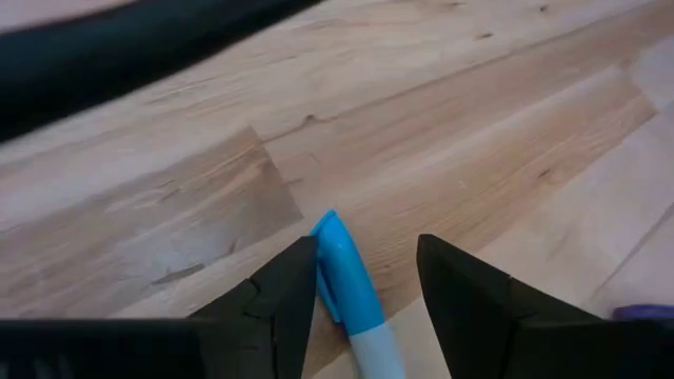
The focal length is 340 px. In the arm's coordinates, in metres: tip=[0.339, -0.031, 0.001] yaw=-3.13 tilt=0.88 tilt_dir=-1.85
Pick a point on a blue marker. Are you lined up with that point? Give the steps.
Blue marker: at (348, 290)
Spot straight below the gripper: (359, 260)
Gap right in the picture ≈ -0.007 m
Gap up in the picture ≈ -0.013 m
Picture right, in the arm's axes = (cos(yaw), sin(yaw)) = (cos(-3.13), sin(-3.13)) = (-1.000, -0.012)
Picture up, in the arm's axes = (-sin(yaw), cos(yaw)) = (0.012, -1.000)
Move = gap right · picture right + gap up · picture up = -0.007 · (-1.000, -0.012) + (-0.013) · (0.012, -1.000) = (0.007, 0.013) m
New position = tip + move = (0.339, -0.031) + (0.007, 0.013) = (0.346, -0.018) m
Length of the move = √(0.007² + 0.013²) = 0.015 m
Lined up (within 0.02 m)? 0.015 < 0.02, so yes
